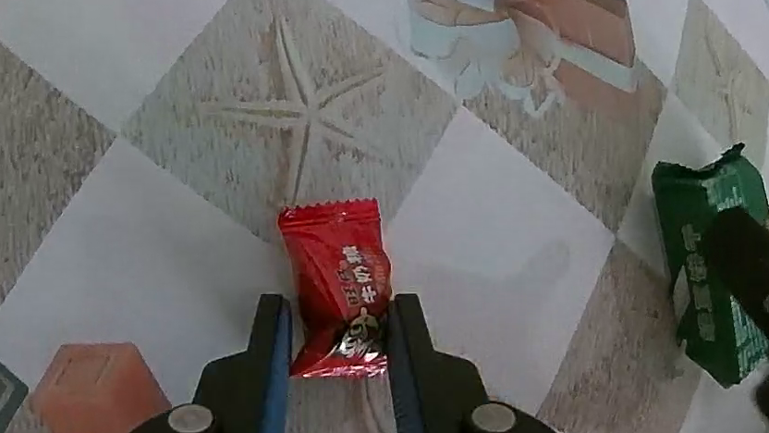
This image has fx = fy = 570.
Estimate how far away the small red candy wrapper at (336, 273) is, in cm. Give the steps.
Actual size ≈ 3.9 cm
Endpoints: (330, 202), (346, 376)
Size in the image = √((346 − 330)² + (376 − 202)²) = 175 px
Depth = focal length × actual size ÷ size in the image = 570 × 3.9 ÷ 175 = 12.7 cm
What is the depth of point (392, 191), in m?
0.142
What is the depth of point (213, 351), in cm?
12.3
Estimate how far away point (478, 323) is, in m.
0.142
